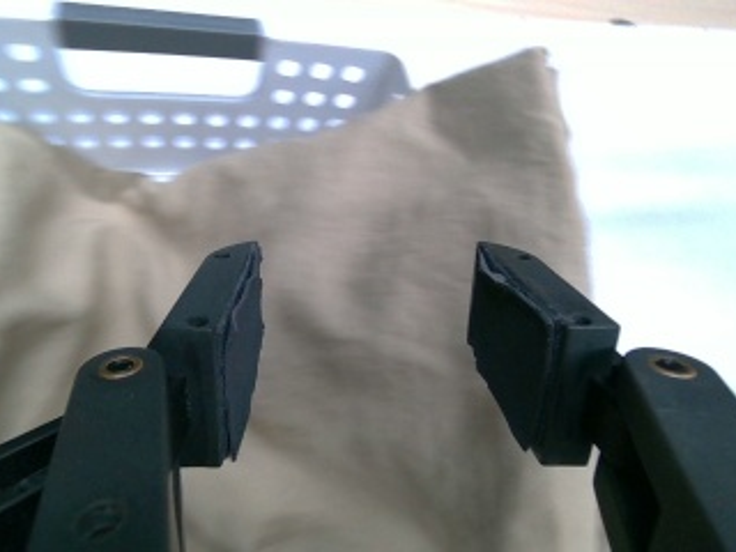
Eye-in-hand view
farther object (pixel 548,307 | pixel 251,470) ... pixel 251,470
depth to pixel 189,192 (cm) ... 23.3
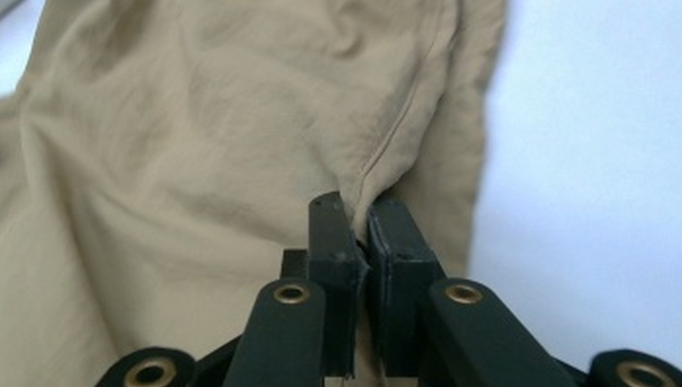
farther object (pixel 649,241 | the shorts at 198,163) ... shorts at 198,163
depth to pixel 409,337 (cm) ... 8.0
